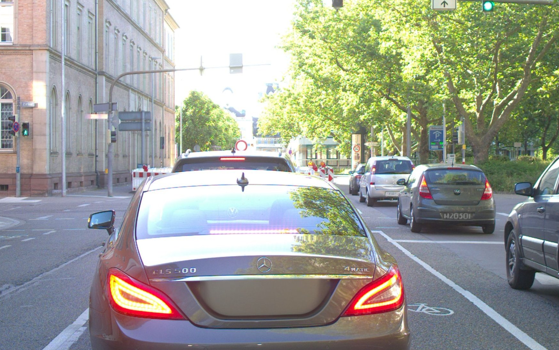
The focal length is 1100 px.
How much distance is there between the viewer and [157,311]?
5702 millimetres

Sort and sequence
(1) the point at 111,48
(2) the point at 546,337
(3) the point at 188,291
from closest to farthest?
1. (3) the point at 188,291
2. (2) the point at 546,337
3. (1) the point at 111,48

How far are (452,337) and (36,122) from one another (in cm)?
3636

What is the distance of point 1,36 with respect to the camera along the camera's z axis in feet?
147

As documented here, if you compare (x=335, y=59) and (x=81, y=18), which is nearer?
(x=81, y=18)

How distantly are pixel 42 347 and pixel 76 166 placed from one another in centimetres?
4051

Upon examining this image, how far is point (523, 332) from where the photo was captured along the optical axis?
9.90 m

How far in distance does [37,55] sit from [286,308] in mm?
40180

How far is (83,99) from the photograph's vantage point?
165 feet

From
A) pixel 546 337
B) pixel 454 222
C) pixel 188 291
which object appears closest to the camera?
pixel 188 291

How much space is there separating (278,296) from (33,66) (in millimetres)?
40186

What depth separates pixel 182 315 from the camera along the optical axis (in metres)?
5.72

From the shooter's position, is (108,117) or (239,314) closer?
(239,314)

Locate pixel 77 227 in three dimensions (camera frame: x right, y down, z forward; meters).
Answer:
(-4.58, 1.19, 25.05)

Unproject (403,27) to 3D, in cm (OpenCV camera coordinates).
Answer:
(607, -716, 5382)

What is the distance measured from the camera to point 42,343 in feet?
30.6

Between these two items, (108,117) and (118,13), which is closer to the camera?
(108,117)

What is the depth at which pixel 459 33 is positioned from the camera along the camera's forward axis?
54.2 metres

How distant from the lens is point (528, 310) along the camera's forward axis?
37.4 ft

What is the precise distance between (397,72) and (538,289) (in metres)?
53.7

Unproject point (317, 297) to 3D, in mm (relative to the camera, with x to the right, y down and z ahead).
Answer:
(192, 622, 5646)

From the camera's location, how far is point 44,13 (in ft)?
145

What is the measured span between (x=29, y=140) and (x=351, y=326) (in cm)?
3994
